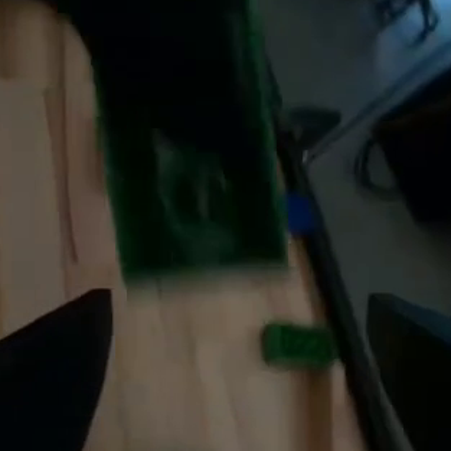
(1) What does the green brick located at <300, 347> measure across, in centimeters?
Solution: 3.4 cm
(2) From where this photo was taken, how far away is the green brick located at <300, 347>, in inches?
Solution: 15.4 in
